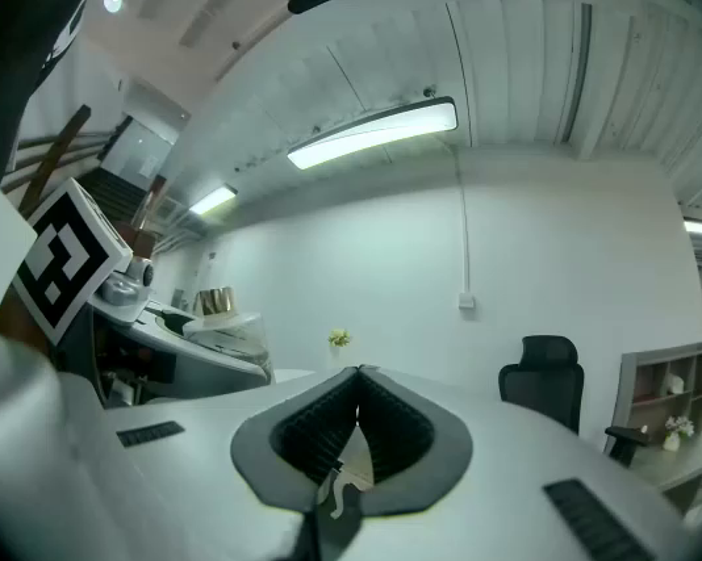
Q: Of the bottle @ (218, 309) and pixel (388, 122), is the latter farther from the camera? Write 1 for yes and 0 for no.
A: 1
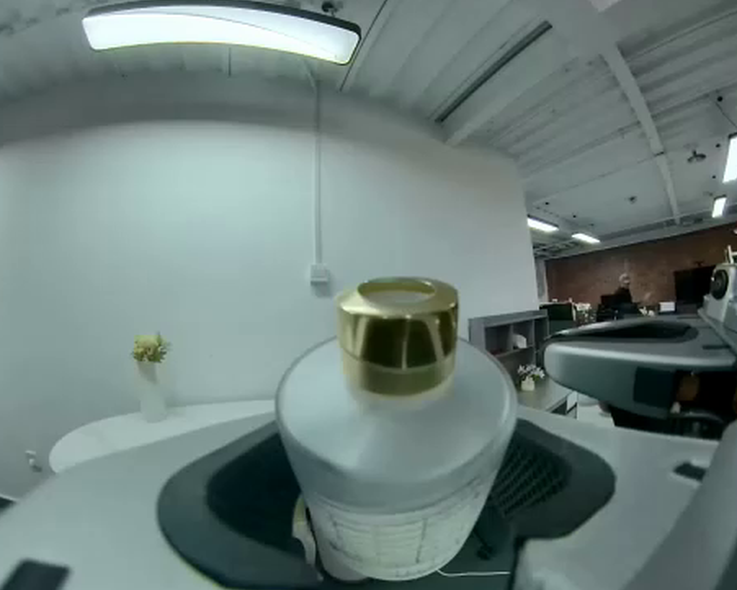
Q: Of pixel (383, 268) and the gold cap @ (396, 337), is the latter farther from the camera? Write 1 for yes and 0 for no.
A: 0
